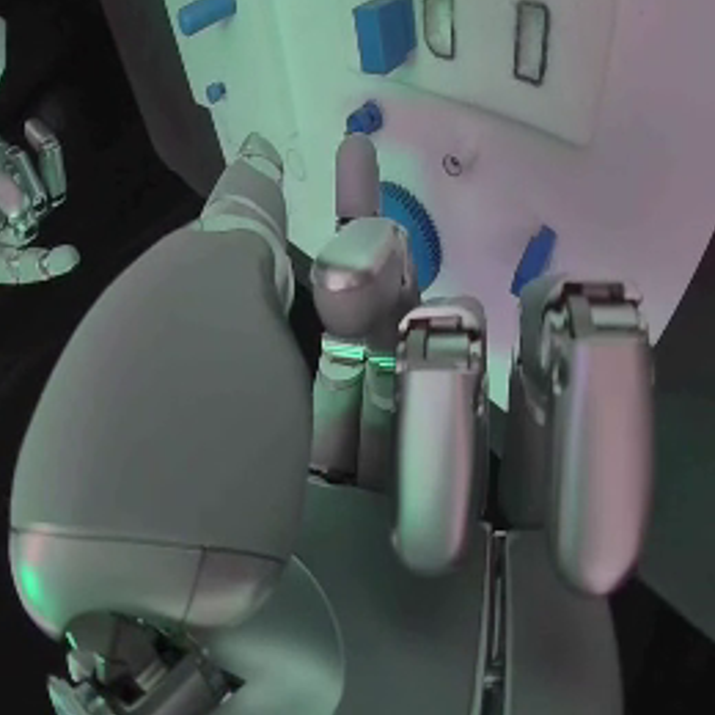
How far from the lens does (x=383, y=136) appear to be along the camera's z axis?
0.181 metres

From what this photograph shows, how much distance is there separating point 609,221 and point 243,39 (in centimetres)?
20.8

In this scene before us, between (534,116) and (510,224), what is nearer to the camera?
(534,116)

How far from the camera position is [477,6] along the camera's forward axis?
10.7 cm

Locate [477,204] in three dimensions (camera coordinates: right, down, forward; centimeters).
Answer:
(5.8, -5.5, 17.0)

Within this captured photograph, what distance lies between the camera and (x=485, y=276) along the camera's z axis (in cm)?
19.3

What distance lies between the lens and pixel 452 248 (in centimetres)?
19.8

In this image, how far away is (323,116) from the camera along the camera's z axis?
0.198m

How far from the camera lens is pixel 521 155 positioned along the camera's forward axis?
5.45 inches

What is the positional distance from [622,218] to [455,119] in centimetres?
7.7

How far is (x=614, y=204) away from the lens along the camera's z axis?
4.85 inches

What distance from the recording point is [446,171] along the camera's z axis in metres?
0.169

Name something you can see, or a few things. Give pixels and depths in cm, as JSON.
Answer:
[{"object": "gear", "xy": [424, 232], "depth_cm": 19.5}]

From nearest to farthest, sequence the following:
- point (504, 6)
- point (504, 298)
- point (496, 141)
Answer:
1. point (504, 6)
2. point (496, 141)
3. point (504, 298)

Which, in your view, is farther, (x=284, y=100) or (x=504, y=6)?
(x=284, y=100)

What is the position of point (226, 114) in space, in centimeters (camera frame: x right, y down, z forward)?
(-9.4, -14.3, 24.2)

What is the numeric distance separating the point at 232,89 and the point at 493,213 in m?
0.185

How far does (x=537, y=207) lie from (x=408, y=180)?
69mm
